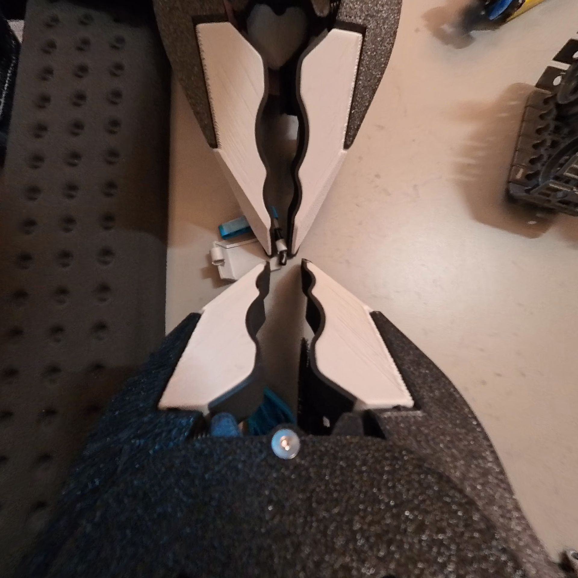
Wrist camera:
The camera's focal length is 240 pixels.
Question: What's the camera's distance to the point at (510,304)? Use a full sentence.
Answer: Measured from the camera, the point at (510,304) is 15.2 centimetres away.

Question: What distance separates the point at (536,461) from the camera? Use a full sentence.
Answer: Along the camera's viewing axis, the point at (536,461) is 13.7 centimetres out.

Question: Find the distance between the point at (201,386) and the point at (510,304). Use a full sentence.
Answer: distance from the point at (201,386) to the point at (510,304) is roughly 18.4 centimetres

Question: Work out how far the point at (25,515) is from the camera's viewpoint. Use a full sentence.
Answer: The camera is separated from the point at (25,515) by 12.0 centimetres.

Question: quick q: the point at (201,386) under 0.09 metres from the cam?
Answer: yep

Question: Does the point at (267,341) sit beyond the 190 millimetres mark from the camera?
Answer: nope

